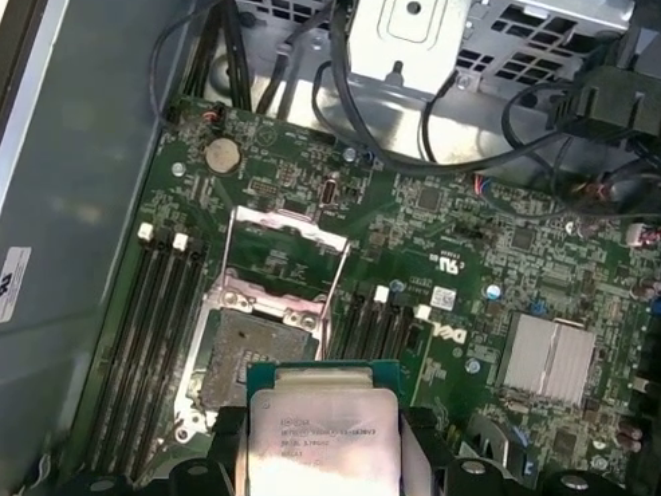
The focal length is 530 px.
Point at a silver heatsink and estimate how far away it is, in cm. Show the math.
Position in the image: (549, 355)
Edge pixels: (506, 348), (588, 369)
Size in pixels = sqrt((588 - 506)^2 + (369 - 348)^2) = 85 px
Real size: about 4.6 cm
Distance from the camera = focal length * real size / size in pixels = 530 * 4.6 / 85 = 28.7 cm
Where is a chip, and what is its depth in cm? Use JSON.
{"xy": [522, 236], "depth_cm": 30.7}
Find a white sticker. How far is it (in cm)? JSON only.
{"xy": [10, 282], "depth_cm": 20.1}
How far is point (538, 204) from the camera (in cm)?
30.9
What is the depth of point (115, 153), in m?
0.263
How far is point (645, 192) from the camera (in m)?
0.311
